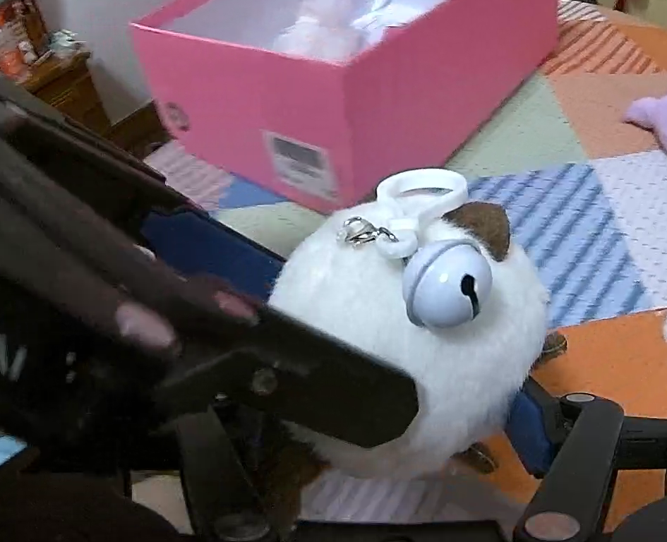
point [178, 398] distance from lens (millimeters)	70
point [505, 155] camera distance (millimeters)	336
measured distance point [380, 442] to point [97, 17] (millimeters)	1689
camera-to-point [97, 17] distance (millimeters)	1380
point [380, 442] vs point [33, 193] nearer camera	point [33, 193]
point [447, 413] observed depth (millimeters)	110
